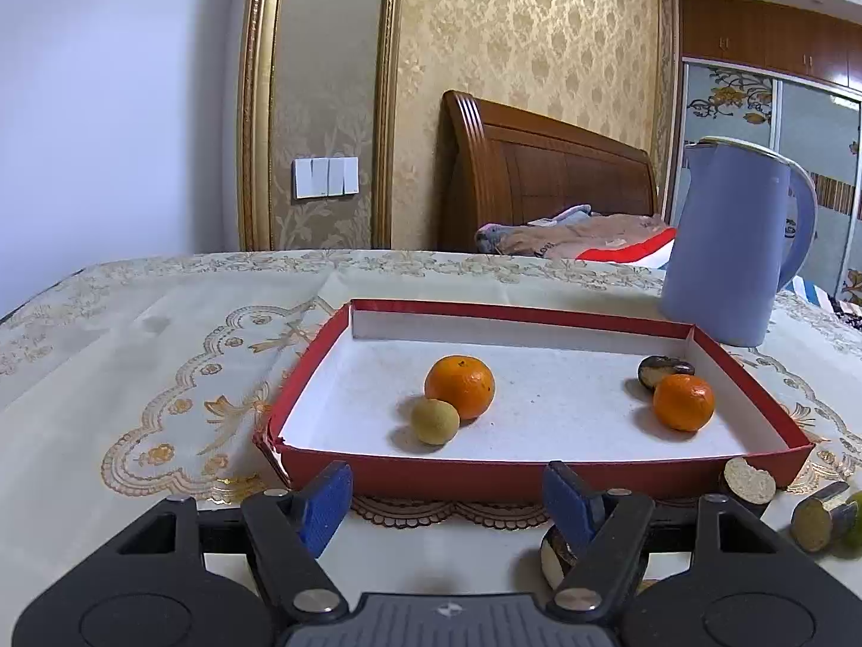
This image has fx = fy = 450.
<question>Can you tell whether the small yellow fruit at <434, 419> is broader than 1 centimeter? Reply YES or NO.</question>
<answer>YES</answer>
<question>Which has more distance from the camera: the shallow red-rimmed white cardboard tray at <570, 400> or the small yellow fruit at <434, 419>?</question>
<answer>shallow red-rimmed white cardboard tray</answer>
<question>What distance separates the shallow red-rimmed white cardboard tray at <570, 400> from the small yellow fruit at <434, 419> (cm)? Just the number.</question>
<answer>11.1</answer>
